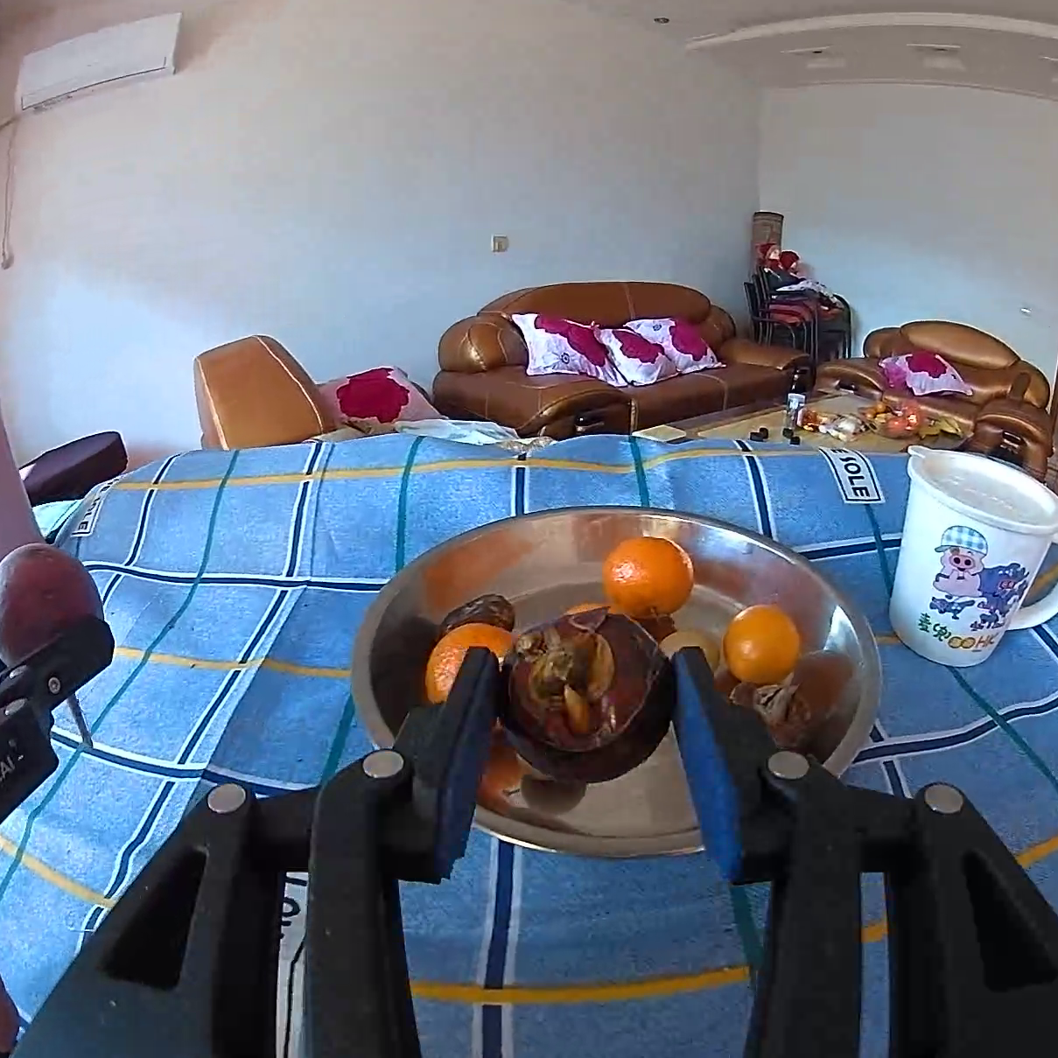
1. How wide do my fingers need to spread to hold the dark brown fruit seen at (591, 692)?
Probably around 3.7 centimetres.
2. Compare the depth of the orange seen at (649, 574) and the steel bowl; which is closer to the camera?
Closer: the orange
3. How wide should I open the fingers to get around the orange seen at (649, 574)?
Roughly 4.7 centimetres.
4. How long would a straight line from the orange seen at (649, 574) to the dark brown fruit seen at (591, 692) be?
roughly 17.1 centimetres
